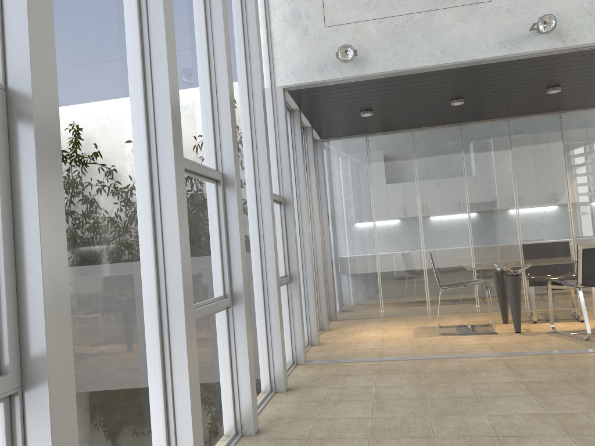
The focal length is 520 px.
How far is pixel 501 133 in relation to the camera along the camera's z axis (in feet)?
24.0

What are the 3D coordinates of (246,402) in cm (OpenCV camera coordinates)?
(-31, 109, 313)

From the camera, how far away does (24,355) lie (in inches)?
54.0

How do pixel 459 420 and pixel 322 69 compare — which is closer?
pixel 459 420

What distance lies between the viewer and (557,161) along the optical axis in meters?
7.12

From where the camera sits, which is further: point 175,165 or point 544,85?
point 544,85

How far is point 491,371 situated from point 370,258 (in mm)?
3525

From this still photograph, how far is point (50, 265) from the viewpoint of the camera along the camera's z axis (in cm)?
140

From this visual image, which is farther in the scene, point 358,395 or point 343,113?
point 343,113

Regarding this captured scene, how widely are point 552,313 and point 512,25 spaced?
3.00 meters

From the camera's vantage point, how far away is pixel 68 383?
1436 millimetres

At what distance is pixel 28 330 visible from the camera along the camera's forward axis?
1371mm

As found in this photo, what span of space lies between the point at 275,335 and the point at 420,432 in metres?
1.44

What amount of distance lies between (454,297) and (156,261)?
5864mm

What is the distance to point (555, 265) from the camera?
651 cm

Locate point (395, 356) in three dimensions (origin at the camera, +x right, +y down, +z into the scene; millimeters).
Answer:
(944, 1278, 4939)

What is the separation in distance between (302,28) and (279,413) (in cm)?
355

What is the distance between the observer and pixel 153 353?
86.0 inches

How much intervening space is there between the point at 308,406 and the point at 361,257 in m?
4.15

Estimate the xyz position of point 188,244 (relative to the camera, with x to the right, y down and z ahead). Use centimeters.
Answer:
(-50, 10, 237)

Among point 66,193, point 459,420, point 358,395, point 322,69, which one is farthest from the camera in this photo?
point 322,69

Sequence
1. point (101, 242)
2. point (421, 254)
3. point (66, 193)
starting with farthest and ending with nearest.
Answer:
point (421, 254)
point (101, 242)
point (66, 193)

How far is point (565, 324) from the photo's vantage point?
5861 mm
